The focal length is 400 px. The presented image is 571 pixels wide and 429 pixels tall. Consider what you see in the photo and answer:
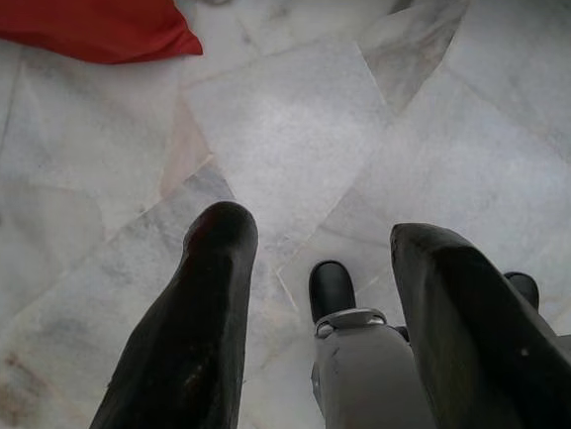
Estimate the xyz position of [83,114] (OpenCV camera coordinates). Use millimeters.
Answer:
(-336, -166, 666)

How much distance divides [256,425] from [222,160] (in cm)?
43.4

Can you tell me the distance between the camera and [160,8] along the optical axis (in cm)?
56.0

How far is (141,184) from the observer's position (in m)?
0.66

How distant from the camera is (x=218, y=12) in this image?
0.66 meters

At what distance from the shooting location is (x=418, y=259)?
0.274 feet

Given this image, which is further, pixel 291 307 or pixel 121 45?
pixel 291 307

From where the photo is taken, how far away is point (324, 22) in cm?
65.6

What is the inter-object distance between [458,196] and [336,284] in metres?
0.25

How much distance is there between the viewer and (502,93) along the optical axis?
25.48 inches

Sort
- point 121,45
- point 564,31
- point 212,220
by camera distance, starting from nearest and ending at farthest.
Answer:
point 212,220, point 121,45, point 564,31

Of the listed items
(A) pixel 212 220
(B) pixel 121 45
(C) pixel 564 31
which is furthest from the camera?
(C) pixel 564 31

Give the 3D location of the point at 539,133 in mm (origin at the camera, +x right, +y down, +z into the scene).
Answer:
(420, -134, 644)

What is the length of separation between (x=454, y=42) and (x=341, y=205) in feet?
1.09

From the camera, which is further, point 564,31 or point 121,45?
point 564,31

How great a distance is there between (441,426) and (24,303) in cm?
75.7

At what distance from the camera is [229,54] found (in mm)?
659

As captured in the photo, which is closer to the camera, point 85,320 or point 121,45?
point 121,45

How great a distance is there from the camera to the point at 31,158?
0.67m

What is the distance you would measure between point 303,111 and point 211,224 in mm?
594

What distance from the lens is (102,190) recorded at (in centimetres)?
66.3

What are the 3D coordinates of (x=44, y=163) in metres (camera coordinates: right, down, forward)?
(-0.402, -0.084, 0.668)

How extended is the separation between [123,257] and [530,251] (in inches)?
26.22
